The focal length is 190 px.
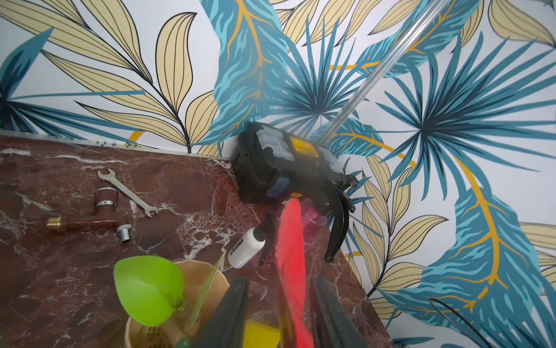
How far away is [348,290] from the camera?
0.644m

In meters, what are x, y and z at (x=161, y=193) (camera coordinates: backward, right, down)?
(-0.482, -0.289, 0.047)

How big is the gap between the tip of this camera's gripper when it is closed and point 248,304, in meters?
0.416

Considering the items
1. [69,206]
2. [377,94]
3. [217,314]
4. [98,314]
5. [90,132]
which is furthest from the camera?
[377,94]

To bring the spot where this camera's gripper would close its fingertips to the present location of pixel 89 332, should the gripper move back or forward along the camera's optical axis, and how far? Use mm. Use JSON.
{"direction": "forward", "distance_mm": 191}

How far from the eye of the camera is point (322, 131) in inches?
35.04

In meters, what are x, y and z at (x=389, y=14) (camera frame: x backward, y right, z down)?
(-0.603, 0.345, -0.461)

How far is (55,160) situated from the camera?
396 millimetres

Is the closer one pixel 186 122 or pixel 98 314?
pixel 98 314

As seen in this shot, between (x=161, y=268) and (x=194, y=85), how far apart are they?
1.347ft

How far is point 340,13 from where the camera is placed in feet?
1.774

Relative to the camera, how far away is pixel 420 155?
0.639m

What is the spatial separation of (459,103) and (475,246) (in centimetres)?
38.5

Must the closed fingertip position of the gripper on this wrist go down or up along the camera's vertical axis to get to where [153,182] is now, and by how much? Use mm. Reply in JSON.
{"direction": "up", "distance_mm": 28}

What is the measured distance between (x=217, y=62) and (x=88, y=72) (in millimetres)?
257

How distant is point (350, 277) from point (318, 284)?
719mm

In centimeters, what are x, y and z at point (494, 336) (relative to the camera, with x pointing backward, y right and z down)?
(-50.4, 56.2, 39.7)

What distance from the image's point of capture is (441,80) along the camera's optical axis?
0.612 m

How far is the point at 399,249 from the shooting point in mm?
670

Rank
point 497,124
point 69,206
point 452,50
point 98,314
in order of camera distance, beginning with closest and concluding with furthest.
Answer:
point 98,314, point 69,206, point 497,124, point 452,50

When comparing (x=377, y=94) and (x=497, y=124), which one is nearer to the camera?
(x=497, y=124)

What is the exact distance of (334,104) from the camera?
79.7 centimetres

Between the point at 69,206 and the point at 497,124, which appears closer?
the point at 69,206

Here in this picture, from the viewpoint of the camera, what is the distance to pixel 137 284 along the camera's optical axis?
0.239m

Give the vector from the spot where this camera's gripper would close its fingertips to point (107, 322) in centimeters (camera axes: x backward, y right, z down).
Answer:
(-20.7, -26.6, 16.6)

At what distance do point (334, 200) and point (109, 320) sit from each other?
0.449 m

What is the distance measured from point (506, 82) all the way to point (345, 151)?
1.533 feet
